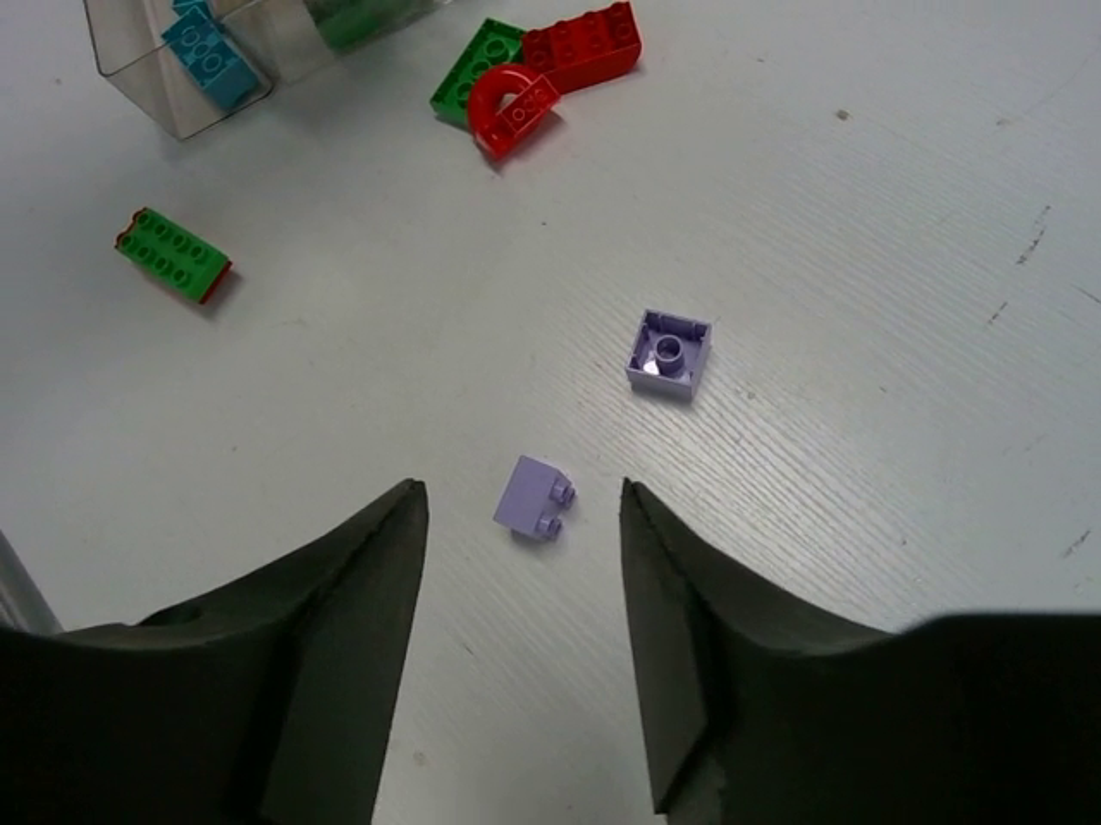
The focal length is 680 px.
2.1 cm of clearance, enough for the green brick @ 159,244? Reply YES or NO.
NO

